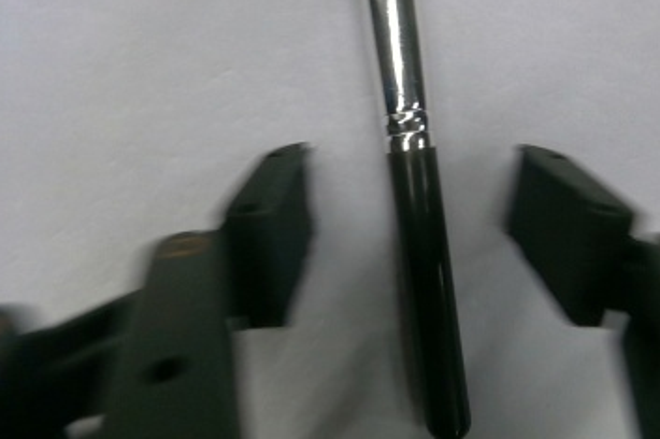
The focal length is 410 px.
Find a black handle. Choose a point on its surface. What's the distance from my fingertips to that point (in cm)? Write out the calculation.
Where the fingertips would meet: at (407, 197), depth ≈ 10.8 cm
Black handle: at (425, 271), depth ≈ 9.4 cm
Forward = object depth - fingertip depth = 9.4 - 10.8 = -1.4 cm
Right of the fingertips ≈ 0.4 cm
Down from the fingertips ≈ 1.8 cm
Distance = sqrt(forward^2 + right^2 + down^2) = sqrt((-1.4)^2 + 0.4^2 + 1.8^2) = 2.3 cm
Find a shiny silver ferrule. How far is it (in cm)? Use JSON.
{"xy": [401, 55], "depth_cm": 9.6}
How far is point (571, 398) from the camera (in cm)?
11.0
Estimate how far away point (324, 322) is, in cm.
10.6
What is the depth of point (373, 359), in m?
0.108
